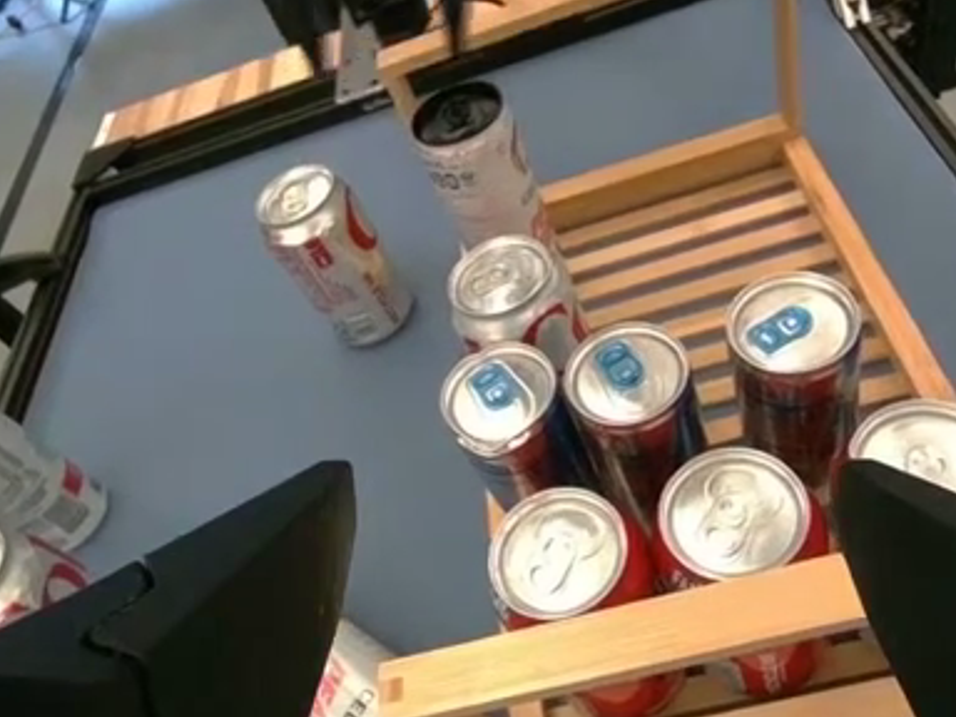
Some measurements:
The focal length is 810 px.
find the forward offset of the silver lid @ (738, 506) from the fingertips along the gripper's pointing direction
Roughly 162 mm.
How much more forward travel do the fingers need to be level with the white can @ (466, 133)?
About 353 mm, forward only.
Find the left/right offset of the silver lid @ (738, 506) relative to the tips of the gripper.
Around 69 mm to the right.
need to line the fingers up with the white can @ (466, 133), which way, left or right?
The white can @ (466, 133)? left.
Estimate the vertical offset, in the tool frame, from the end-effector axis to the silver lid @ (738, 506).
The gripper should go 97 mm down.
